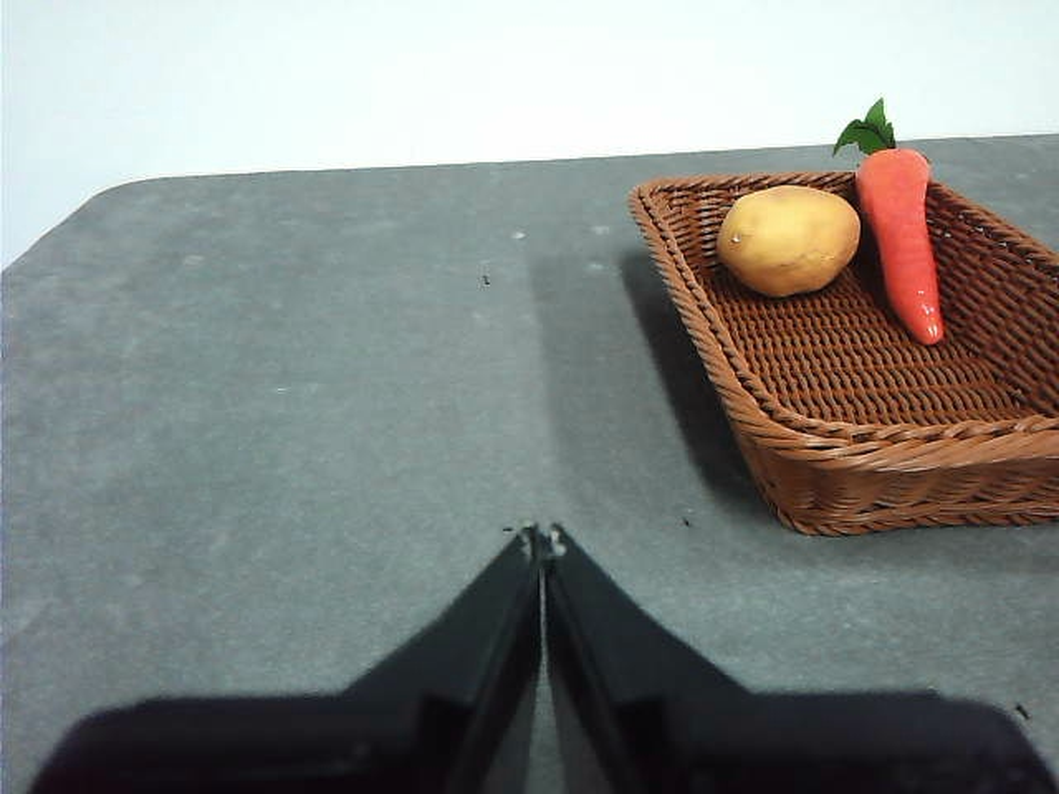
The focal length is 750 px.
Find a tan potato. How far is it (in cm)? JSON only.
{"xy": [788, 239], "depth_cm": 40.6}
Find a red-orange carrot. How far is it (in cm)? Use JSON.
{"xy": [896, 174], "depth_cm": 44.1}
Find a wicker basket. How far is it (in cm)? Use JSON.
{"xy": [869, 429], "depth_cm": 24.3}
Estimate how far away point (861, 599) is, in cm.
26.9
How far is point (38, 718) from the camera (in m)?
0.234
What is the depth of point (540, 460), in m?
0.339
